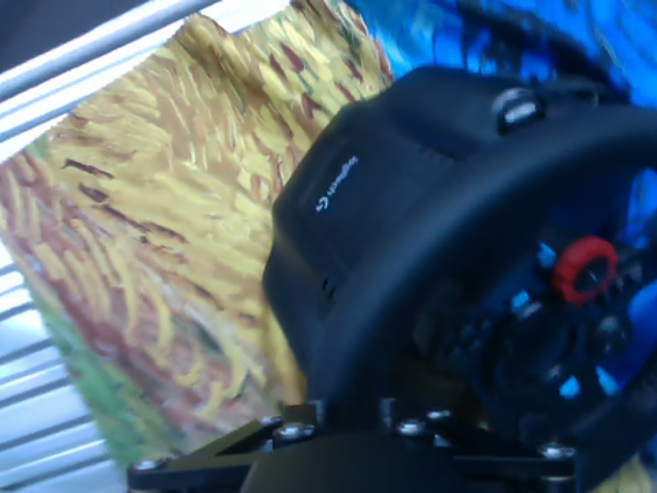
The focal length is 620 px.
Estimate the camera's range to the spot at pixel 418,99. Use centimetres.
42.6 centimeters.
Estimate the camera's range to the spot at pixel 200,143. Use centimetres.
56.7 centimeters.
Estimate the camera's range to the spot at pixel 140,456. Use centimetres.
59.1 centimeters.
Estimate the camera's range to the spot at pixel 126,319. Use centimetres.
59.2 centimeters.
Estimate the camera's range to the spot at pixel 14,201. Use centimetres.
61.9 centimeters.
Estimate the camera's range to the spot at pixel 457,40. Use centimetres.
50.2 centimeters.
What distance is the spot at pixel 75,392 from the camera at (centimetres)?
60.8 centimeters.
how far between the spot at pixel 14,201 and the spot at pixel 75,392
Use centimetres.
19.3 centimeters.
